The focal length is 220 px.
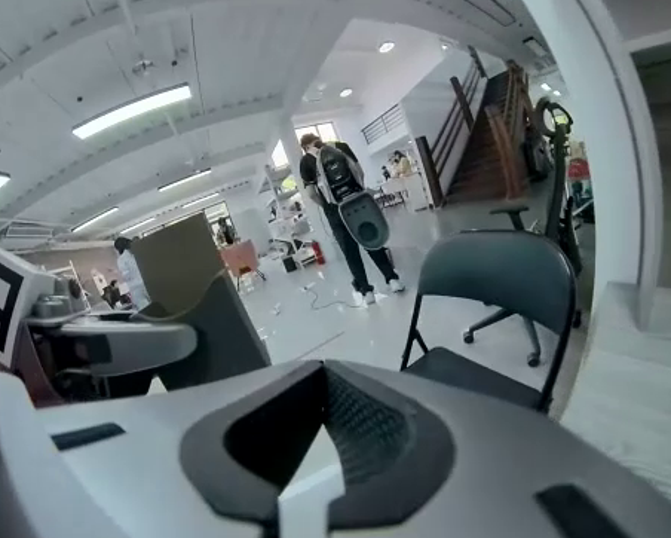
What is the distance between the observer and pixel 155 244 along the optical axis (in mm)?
177

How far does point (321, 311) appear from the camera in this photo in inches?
85.21

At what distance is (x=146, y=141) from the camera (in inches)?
86.64

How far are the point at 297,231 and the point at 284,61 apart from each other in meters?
2.674

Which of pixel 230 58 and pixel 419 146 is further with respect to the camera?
pixel 419 146

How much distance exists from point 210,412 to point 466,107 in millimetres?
5108

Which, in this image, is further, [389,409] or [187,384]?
[187,384]

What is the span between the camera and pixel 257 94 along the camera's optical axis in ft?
8.386

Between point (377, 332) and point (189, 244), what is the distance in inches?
61.41

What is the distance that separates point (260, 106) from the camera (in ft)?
9.051

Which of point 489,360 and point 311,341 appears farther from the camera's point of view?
point 311,341

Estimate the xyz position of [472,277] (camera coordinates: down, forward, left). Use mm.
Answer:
(24, 516, -342)

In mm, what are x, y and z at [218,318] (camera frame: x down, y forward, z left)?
(41, 166, 93)

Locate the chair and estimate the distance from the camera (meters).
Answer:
(501, 281), 0.448 meters

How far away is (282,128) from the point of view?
3.215 metres

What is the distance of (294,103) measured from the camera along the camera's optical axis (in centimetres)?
274.1

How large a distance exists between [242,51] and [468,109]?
12.910 feet

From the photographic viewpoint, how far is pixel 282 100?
111.25 inches
